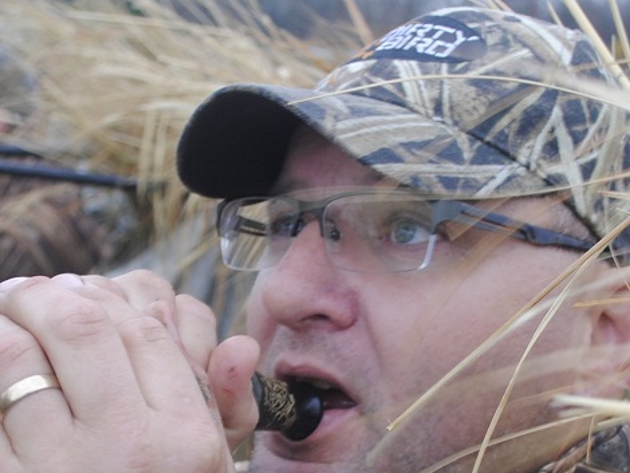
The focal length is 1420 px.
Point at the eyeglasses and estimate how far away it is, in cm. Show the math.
Pixel: (366, 229)
Edge pixels: (219, 225), (594, 240)
Size in the image = √((594 − 219)² + (240 − 225)²) = 375 px
True size ≈ 19.7 cm
Distance = focal length × true size ÷ size in the image = 1420 × 19.7 ÷ 375 = 74.6 cm
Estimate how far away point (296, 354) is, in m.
0.732
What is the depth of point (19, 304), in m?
0.591
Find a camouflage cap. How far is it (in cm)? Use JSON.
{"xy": [448, 123], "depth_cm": 73.5}
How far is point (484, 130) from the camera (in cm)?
73.0
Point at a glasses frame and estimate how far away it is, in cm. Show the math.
Pixel: (433, 211)
Edge pixels: (216, 221), (598, 240)
Size in the image = √((598 − 216)² + (240 − 221)²) = 382 px
True size ≈ 19.5 cm
Distance = focal length × true size ÷ size in the image = 1420 × 19.5 ÷ 382 = 72.5 cm
